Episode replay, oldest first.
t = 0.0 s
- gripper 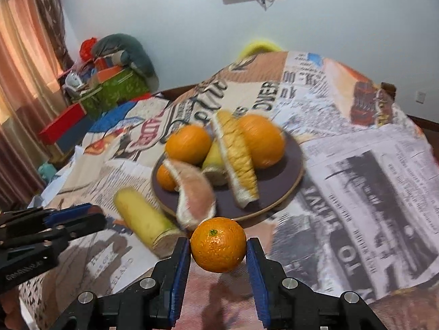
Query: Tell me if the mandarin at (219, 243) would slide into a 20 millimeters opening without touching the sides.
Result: No
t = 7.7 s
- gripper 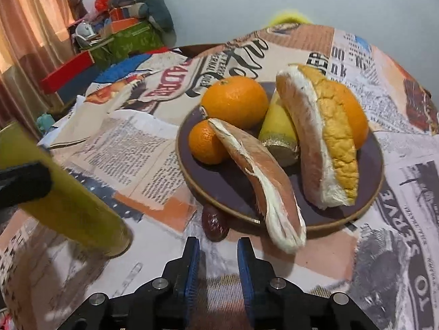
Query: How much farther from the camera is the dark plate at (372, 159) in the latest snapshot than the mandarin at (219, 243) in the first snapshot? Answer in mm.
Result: 37 millimeters
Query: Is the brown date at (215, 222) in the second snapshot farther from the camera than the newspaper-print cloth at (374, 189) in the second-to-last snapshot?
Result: No
